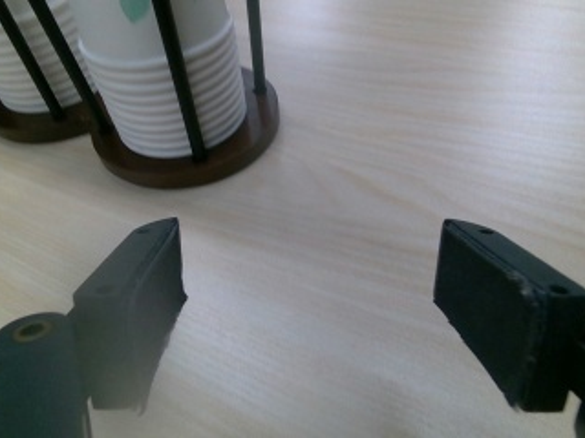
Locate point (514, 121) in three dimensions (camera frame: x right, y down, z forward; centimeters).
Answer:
(12.2, -5.4, 22.3)

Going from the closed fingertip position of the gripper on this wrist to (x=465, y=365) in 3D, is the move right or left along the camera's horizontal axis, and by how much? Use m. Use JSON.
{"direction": "right", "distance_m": 0.057}

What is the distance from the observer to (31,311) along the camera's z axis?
6.30 inches

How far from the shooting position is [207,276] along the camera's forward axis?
0.550ft

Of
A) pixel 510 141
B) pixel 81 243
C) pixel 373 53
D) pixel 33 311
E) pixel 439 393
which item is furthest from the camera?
pixel 373 53

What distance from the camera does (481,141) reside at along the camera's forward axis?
214 millimetres

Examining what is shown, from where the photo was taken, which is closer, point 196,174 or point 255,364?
point 255,364

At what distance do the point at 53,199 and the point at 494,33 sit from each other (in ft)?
1.005

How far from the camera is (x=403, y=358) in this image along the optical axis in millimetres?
143

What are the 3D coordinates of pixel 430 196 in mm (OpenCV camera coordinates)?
(65, -11, 191)

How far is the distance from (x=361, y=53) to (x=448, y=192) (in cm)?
13.5

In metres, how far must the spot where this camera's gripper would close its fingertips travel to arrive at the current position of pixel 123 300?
0.057

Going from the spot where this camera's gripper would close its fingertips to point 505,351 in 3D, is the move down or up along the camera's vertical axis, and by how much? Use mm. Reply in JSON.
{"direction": "down", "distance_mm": 18}

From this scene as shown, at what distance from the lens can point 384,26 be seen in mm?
302

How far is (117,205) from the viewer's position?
7.71 inches

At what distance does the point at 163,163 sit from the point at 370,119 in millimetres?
118

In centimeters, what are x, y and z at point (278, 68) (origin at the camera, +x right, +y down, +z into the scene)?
(-1.0, -10.3, 27.0)

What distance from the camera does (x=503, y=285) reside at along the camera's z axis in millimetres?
72

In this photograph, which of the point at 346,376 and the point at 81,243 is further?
the point at 81,243

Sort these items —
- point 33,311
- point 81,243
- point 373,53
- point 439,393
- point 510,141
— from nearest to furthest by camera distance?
point 439,393 < point 33,311 < point 81,243 < point 510,141 < point 373,53

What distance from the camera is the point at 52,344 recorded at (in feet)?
0.192

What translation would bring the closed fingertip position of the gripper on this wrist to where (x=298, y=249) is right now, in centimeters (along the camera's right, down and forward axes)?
(-0.1, 0.7, 6.2)

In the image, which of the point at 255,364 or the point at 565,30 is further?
the point at 565,30

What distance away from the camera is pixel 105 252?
0.178 meters

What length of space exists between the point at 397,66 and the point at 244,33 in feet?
0.404

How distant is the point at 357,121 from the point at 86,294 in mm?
191

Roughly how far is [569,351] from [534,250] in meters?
0.117
